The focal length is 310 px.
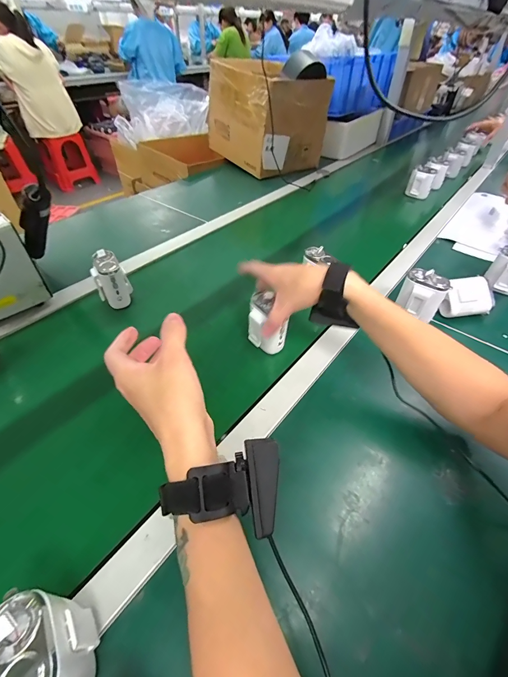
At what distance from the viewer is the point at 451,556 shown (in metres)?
0.315

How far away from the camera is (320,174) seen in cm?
111.8

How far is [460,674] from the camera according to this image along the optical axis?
258mm

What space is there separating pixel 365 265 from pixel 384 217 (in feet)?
0.622

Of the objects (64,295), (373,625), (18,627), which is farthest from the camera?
(64,295)

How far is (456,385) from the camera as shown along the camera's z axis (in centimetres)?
35.6

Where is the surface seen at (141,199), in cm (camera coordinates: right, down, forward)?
(-33.1, -41.1, 91.9)

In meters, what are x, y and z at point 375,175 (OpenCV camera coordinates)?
(0.440, -0.591, 1.131)

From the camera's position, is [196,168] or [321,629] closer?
[321,629]

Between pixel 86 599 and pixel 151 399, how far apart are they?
20.2 cm

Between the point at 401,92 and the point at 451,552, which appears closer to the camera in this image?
the point at 451,552

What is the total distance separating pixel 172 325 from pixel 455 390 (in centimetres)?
32.1

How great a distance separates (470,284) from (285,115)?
30.32 inches

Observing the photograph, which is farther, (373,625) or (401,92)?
(401,92)

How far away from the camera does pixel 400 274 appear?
2.203ft

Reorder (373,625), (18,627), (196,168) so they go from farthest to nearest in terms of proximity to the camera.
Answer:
(196,168) > (373,625) > (18,627)

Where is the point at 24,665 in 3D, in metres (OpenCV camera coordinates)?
(-0.146, 0.208, 0.199)

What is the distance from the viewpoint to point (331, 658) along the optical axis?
0.847 feet

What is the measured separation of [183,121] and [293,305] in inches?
53.41

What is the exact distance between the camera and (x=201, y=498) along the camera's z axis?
0.210 m

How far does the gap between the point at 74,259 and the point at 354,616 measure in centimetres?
99.0

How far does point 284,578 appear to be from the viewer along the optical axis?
244 millimetres

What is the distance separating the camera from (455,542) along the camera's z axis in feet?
1.061
